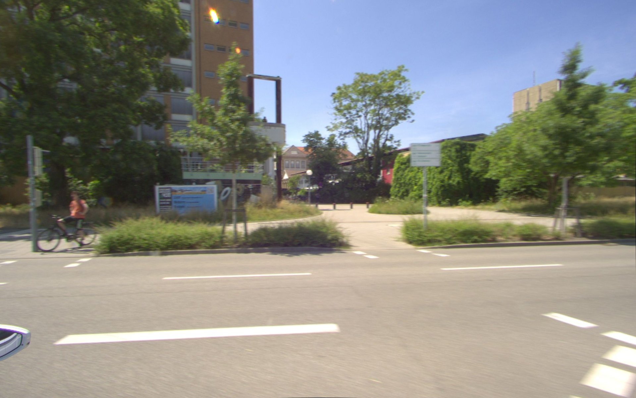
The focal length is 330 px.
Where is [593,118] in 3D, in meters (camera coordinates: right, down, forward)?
(9.71, -2.93, 11.49)

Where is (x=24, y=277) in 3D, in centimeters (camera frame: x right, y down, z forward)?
(-616, 146, 682)

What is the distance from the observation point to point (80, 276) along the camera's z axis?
694 cm

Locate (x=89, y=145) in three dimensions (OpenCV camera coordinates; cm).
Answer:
(-1340, -337, 1904)

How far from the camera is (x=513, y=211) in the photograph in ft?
77.1

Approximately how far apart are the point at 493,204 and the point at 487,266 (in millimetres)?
26803

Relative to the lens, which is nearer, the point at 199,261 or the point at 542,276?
the point at 542,276

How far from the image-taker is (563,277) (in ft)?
21.4

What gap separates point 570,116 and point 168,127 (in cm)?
1386

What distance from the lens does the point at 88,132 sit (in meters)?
18.3

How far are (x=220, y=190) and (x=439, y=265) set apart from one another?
15572 millimetres

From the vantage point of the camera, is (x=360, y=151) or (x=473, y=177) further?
(x=360, y=151)

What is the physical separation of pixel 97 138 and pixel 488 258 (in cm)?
2031

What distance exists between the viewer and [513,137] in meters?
21.3

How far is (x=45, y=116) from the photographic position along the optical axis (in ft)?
57.2

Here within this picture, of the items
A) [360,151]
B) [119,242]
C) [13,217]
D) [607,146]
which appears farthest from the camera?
[360,151]

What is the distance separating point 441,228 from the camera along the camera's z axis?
1128 centimetres

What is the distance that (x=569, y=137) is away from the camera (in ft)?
37.5

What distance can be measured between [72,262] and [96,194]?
23401 millimetres

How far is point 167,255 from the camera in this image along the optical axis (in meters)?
9.44

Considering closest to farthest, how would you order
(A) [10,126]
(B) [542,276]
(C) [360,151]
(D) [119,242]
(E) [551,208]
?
1. (B) [542,276]
2. (D) [119,242]
3. (A) [10,126]
4. (E) [551,208]
5. (C) [360,151]

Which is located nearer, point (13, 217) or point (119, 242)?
point (119, 242)

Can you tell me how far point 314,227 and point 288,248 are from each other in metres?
1.10
